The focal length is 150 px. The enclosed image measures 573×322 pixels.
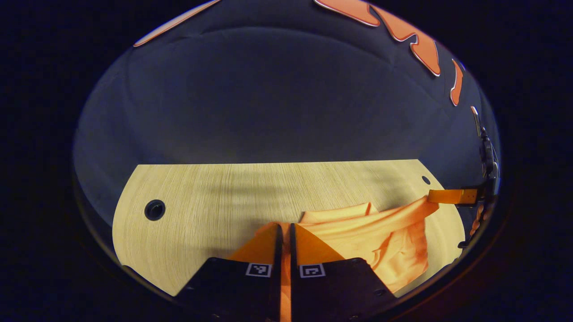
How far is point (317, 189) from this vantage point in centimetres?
29.3

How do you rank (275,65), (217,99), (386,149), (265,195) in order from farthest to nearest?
(386,149)
(265,195)
(217,99)
(275,65)

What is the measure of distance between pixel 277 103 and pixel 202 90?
132 mm

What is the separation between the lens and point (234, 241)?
0.179 m

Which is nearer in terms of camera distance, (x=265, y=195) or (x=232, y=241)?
(x=232, y=241)

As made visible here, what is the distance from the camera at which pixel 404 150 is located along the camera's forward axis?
1.210 feet

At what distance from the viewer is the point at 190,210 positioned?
0.670 feet

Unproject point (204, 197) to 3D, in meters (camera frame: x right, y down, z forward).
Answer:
(-0.154, 0.072, 0.235)

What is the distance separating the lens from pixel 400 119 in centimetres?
26.0

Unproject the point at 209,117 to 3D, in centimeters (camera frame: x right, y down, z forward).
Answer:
(-13.6, -9.5, 21.7)

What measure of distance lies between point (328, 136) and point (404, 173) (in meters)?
0.361

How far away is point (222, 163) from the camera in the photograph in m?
0.314

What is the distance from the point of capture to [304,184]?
0.300 metres

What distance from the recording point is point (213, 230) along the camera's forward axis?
187 mm

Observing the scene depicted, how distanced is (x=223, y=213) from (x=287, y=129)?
208mm

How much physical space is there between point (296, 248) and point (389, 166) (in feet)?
1.582

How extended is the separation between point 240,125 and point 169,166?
0.236m

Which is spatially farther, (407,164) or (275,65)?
(407,164)

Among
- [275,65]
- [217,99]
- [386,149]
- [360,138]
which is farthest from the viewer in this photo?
[386,149]

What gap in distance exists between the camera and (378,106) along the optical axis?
0.759 feet

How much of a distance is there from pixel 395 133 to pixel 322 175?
9.80 inches

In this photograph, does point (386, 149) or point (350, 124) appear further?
point (386, 149)

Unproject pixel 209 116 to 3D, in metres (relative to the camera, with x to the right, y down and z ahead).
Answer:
(-0.135, -0.096, 0.216)
